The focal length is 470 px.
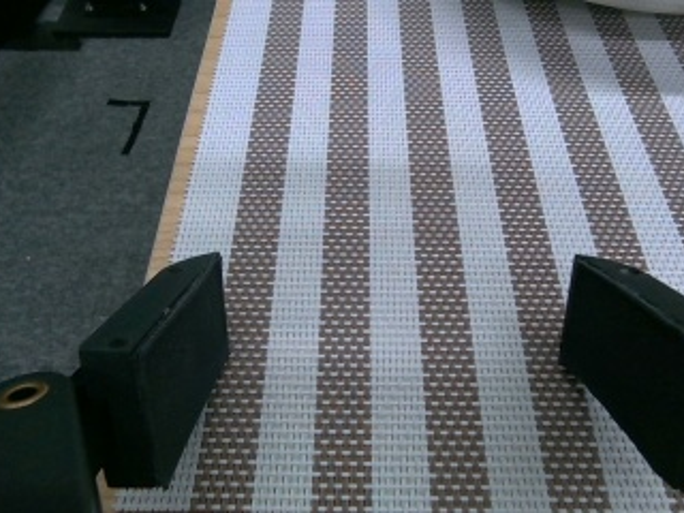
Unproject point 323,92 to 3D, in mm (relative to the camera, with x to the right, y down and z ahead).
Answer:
(-5, -50, 142)

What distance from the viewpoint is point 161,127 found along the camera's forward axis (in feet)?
3.381

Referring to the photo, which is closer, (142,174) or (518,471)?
(518,471)

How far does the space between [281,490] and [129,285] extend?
0.834m

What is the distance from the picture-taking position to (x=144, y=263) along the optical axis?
0.858 m

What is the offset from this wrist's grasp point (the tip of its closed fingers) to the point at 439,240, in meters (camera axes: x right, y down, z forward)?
(0.011, -0.012, 0.002)

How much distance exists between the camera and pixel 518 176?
125mm

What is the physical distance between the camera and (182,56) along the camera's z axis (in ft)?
3.750

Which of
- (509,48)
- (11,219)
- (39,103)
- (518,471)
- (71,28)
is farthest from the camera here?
(71,28)

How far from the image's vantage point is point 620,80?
5.62 inches

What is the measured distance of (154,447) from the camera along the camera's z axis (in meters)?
0.065

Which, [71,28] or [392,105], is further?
[71,28]

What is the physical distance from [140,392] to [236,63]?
0.119m

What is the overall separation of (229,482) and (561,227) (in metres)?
0.096

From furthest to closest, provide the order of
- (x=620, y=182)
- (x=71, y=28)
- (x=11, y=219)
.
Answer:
(x=71, y=28)
(x=11, y=219)
(x=620, y=182)

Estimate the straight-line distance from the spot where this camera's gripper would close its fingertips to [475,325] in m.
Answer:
0.021

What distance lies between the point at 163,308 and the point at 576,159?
11.4 centimetres

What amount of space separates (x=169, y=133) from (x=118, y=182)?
0.157 m

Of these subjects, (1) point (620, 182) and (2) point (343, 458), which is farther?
(1) point (620, 182)

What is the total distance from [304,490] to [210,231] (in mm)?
64

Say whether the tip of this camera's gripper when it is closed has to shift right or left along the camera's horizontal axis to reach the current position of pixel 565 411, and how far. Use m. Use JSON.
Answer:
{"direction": "right", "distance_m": 0.033}

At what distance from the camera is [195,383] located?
0.076m

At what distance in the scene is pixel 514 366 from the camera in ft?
0.324

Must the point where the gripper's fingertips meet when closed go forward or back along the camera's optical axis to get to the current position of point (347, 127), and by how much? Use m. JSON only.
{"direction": "forward", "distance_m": 0.021}

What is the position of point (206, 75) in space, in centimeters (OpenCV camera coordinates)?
(-4.3, -5.7, 14.7)

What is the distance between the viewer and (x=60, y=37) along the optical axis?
46.94 inches

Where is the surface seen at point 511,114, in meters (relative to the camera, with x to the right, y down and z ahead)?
(0.050, -0.042, 0.136)
